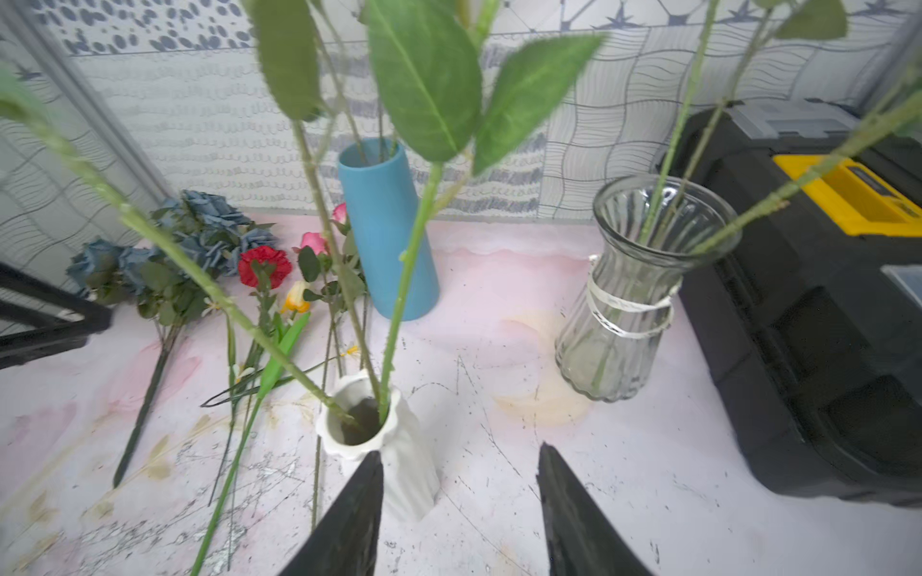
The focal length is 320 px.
Prompt: How far away from the viewer does the yellow tulip at (296, 303) sit?
Response: 45.4 cm

Prompt: In gripper coordinates, how is the blue vase at (382, 200) offset from the fingertips?
Response: Left 7.9 cm, up 0.9 cm, forward 26.7 cm

Prompt: how much to nudge the hand left or right for the yellow tulip at (296, 303)
Response: Left 22.9 cm

